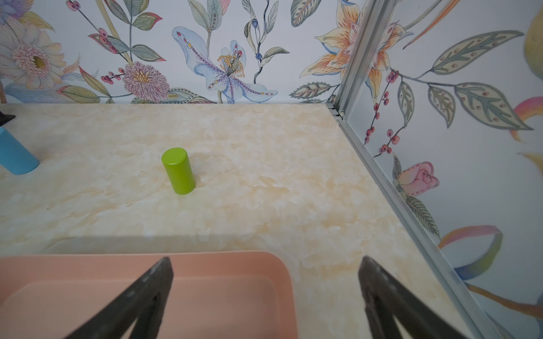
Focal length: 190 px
<question>Compared with the jaws, is the pink tray @ <230, 298> on the left or the right? Answer in JSON.</question>
<answer>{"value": "left"}</answer>
<question>How far does the TCP still need to travel forward to reach the level of the pink tray @ <230, 298> in cm? A rough figure will do. Answer in JSON.</question>
<answer>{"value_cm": 5}</answer>
